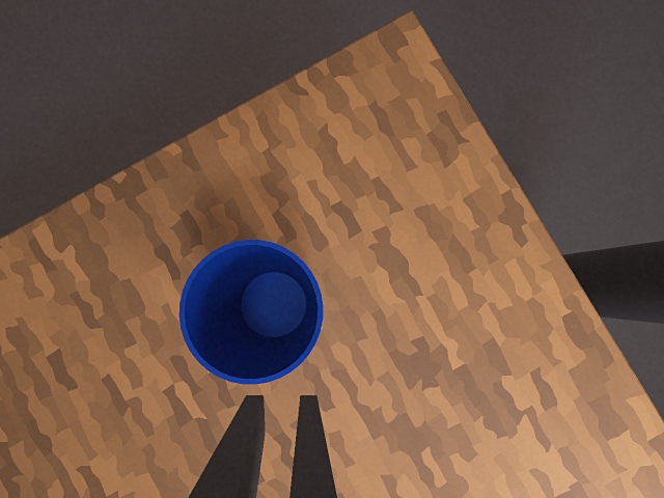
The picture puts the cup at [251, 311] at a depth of 38 centimetres.
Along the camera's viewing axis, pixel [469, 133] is 40 centimetres out.
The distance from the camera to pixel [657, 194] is 112 centimetres.
